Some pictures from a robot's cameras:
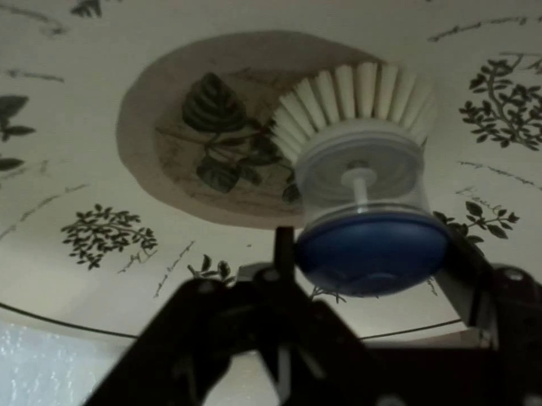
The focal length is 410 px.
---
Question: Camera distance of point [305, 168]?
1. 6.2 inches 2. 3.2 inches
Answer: 1

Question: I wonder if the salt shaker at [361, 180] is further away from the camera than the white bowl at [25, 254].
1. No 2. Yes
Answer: 1

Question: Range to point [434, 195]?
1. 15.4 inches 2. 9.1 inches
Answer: 2

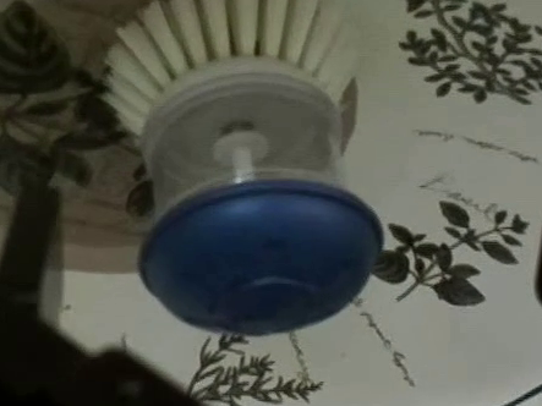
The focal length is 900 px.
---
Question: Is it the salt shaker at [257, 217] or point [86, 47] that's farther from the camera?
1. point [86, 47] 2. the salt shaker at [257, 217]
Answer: 1

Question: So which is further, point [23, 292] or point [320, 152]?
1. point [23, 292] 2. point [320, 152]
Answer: 2

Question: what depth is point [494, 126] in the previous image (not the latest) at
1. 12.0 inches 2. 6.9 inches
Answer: 2

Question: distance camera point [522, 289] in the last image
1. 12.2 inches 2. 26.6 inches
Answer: 1

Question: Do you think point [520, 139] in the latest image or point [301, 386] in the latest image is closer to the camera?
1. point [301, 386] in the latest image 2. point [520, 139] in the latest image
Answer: 2

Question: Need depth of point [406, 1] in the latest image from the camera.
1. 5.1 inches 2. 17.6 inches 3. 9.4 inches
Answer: 3

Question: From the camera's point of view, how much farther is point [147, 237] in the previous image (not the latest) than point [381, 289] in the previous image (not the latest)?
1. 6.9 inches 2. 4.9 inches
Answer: 2

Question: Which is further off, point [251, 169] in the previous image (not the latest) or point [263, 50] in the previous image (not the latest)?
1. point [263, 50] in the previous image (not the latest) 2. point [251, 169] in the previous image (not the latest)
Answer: 2

